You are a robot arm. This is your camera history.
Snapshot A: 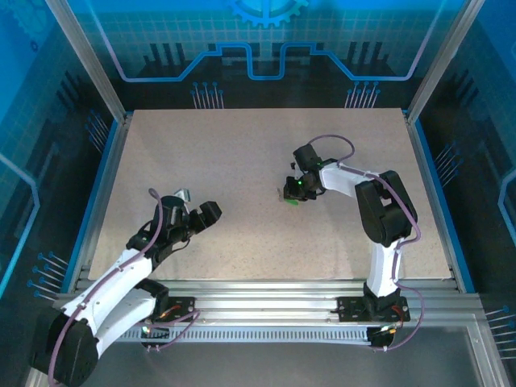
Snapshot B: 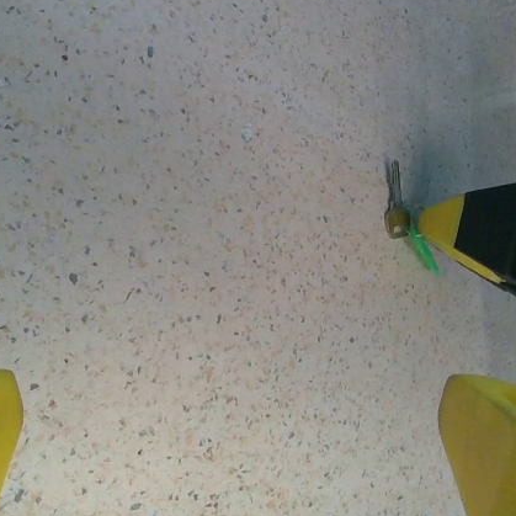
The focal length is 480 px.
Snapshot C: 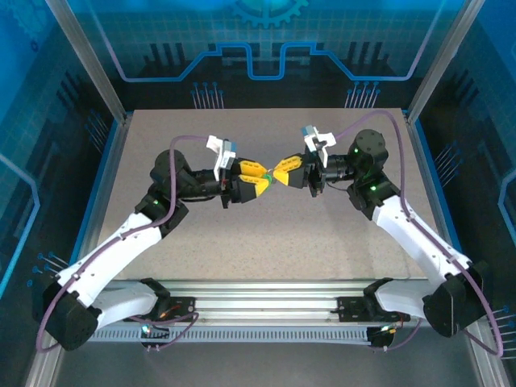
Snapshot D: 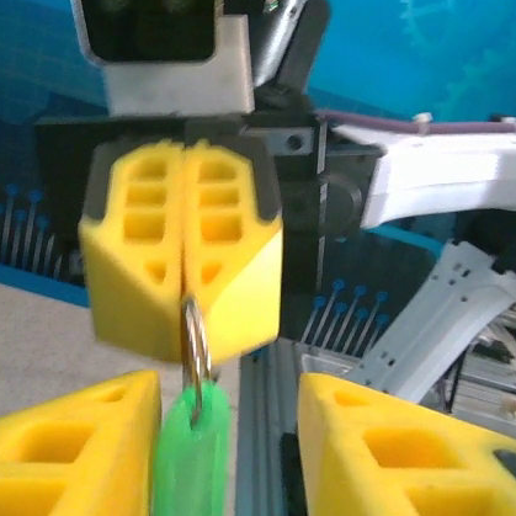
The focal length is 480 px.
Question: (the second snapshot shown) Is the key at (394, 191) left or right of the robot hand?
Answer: right

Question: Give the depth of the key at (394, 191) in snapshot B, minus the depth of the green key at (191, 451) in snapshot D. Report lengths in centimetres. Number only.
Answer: 24.2

